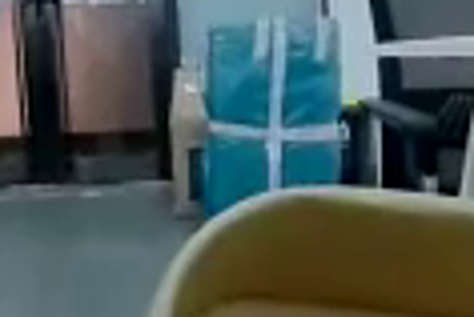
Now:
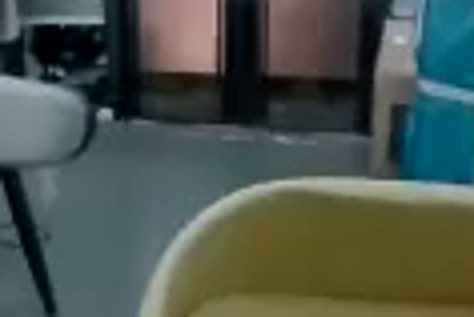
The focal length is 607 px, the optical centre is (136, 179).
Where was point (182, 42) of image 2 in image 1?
out of view
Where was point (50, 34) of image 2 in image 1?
out of view
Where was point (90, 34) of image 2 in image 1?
out of view
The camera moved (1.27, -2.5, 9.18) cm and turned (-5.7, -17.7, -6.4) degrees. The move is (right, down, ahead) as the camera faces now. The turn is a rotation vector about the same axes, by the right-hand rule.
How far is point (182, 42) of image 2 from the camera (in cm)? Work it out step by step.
Same point in image 1: out of view, so can't triangulate
Depth: about 367.9 cm
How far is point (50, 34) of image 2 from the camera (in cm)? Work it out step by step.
Same point in image 1: out of view, so can't triangulate
Depth: about 406.9 cm
